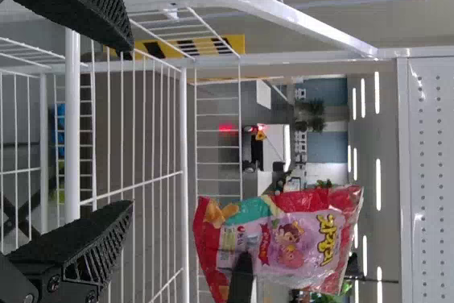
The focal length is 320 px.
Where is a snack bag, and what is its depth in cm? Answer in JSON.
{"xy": [295, 234], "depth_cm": 40.6}
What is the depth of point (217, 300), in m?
0.43
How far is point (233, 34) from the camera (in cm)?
158.5
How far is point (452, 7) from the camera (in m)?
1.38
